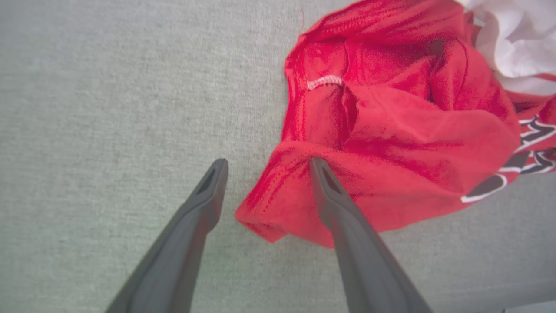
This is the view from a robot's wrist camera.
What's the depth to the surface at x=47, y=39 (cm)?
13.6 cm
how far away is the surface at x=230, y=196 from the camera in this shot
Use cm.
12.6 cm
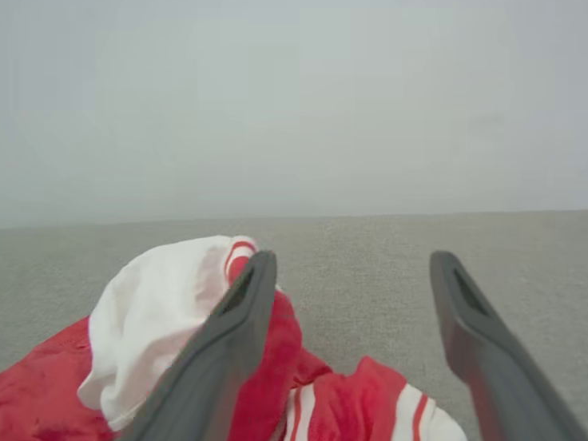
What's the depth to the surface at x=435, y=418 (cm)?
16.7 cm
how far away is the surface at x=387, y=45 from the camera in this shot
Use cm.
50.5 cm
